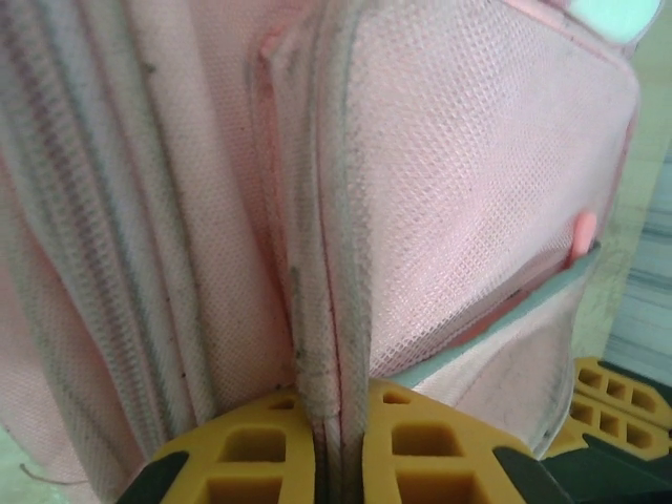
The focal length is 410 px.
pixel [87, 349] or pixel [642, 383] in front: pixel [87, 349]
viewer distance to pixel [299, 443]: 7 cm
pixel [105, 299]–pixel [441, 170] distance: 7 cm
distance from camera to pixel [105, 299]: 7 cm
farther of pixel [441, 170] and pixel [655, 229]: pixel [655, 229]
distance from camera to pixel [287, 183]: 7 cm
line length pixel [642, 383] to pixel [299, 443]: 21 cm
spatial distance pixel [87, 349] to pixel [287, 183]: 5 cm
